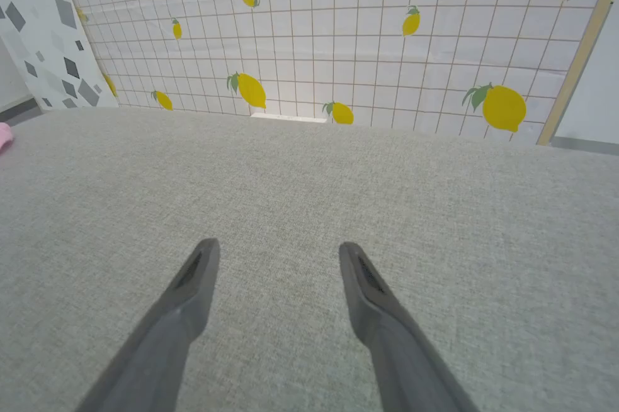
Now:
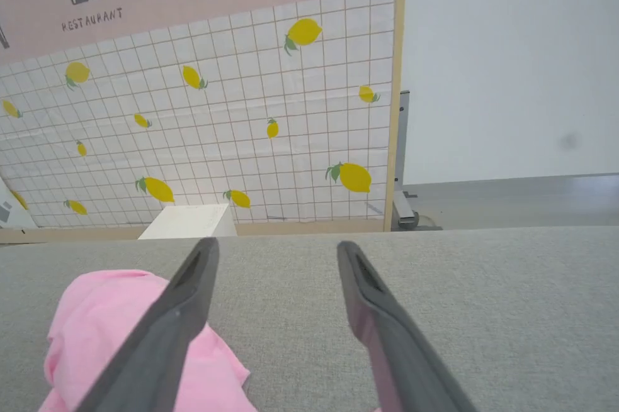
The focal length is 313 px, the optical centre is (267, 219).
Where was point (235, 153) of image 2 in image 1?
[352, 54]
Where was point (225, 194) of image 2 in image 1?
[326, 106]
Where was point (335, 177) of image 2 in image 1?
[476, 104]
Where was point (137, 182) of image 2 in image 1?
[229, 78]
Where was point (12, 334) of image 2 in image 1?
[85, 182]
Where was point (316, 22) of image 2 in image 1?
out of view
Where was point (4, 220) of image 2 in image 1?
[93, 105]
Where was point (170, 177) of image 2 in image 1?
[267, 76]
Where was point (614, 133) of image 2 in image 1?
out of view
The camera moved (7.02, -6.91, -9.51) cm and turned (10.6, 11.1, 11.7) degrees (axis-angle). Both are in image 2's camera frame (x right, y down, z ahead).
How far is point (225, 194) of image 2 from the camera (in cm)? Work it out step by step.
Same point in image 1: (326, 106)
Lens distortion: small
With the camera's turn undone = (326, 106) rotated by (-10.6, -11.1, -11.7) degrees = (247, 166)
Shift in y = 166 - 194 = -28 px
Pixels from centre = 166 - 219 = -53 px
Depth = (focal length * move down - pixels from centre * move ahead) / shift = (313 * (-6.91) - (-53) * (-9.51)) / (-28) = (-2162.83 - 504.03) / (-28) = -2666.86 / (-28) = 95.2 cm
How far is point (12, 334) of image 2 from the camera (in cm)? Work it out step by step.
Same point in image 1: (85, 182)
Lens distortion: too large to triangulate
Depth by eye ≈ 30.7 cm
